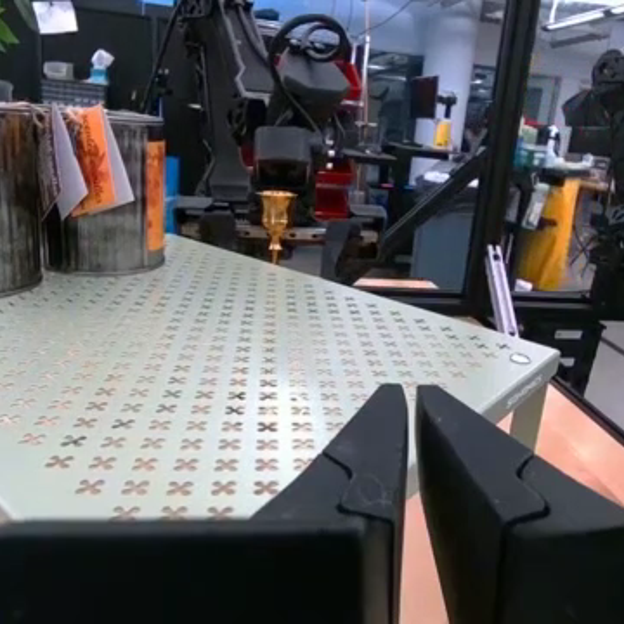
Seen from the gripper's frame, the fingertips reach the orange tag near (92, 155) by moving 6.0 inches left, 1.4 inches up and 8.1 inches forward.
